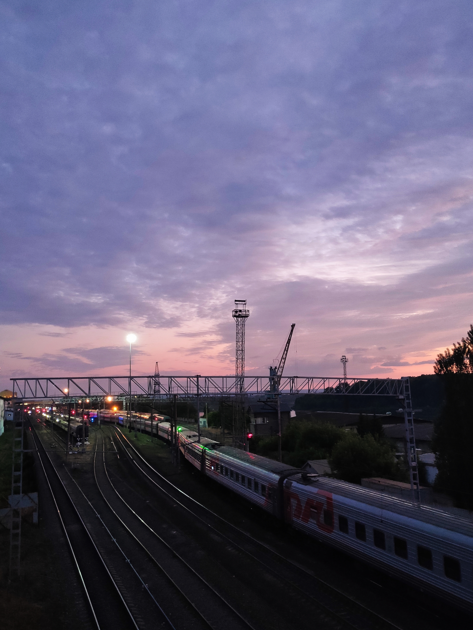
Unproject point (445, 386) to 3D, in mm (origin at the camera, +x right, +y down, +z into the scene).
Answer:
(15599, 5415, 32364)

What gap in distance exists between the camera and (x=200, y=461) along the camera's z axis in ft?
115

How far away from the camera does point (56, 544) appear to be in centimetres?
2264

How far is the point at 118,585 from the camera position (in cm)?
1738

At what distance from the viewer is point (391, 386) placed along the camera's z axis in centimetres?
3496

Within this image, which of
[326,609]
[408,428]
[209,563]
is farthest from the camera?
[408,428]

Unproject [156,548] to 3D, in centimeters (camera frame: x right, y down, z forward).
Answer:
(-392, 1146, 2125)

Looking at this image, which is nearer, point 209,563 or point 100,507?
point 209,563

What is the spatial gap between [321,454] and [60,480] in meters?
27.9

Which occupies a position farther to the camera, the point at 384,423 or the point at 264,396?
the point at 384,423

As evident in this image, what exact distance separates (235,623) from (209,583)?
316 centimetres

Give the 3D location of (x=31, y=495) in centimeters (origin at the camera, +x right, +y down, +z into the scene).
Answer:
(-1048, 922, 2203)

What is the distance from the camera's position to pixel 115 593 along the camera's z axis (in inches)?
658

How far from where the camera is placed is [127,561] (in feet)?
64.9

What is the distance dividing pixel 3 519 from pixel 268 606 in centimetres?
1276

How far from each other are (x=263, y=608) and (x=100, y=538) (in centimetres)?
1189

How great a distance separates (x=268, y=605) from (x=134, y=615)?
15.1 feet

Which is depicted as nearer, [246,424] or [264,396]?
[264,396]

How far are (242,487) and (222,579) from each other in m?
8.81

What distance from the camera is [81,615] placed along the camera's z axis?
1532 centimetres

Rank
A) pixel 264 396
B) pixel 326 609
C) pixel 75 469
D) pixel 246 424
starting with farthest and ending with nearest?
pixel 246 424 → pixel 264 396 → pixel 75 469 → pixel 326 609

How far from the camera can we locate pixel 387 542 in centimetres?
1512

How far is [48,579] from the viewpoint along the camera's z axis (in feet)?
60.5
